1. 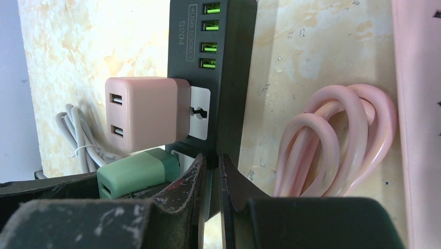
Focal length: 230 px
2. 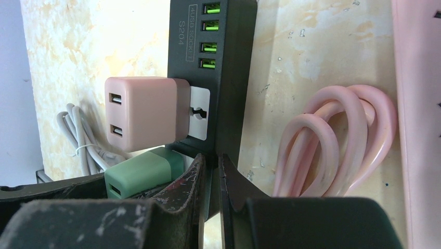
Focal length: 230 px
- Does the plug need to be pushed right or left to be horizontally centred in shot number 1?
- Right.
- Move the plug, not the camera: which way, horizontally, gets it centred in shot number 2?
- Right.
